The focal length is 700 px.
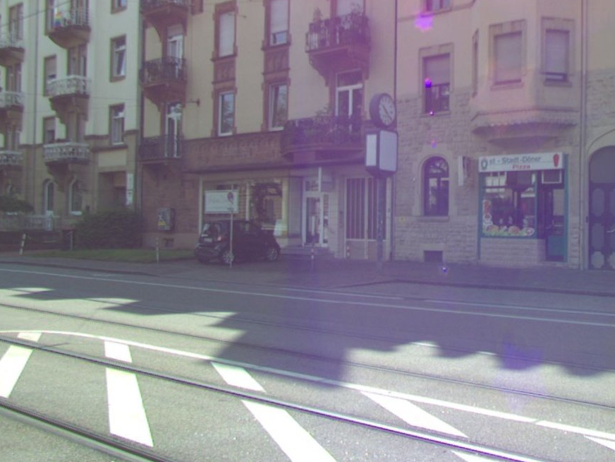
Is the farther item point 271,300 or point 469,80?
point 469,80

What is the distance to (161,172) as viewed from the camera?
3576cm

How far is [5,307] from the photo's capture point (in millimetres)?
13418

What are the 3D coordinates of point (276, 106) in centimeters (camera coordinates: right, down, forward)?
(-122, -515, 3050)

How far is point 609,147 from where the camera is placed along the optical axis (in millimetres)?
19212

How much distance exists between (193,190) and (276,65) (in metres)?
7.33

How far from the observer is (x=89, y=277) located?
22.6 m

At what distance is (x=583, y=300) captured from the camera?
15.2 meters

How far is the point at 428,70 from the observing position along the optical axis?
24286mm

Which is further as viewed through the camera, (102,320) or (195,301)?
(195,301)

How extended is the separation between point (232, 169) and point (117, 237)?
8.48 meters

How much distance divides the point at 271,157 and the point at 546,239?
12.9 meters

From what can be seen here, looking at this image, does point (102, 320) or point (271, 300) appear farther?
point (271, 300)

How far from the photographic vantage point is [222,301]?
15.1 metres

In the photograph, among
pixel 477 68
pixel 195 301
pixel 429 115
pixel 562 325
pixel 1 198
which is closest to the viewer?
pixel 562 325

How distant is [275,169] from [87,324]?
706 inches

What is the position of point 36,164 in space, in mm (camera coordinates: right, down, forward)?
(-15781, -3941, 45284)

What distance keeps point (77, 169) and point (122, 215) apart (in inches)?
226

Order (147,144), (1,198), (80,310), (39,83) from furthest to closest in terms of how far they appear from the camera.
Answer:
1. (39,83)
2. (1,198)
3. (147,144)
4. (80,310)

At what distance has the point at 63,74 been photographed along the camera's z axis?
42271 mm

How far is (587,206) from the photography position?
781 inches

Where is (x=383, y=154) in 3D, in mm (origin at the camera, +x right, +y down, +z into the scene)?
(2172, -2103, 19856)

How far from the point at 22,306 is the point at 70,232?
21.8 m
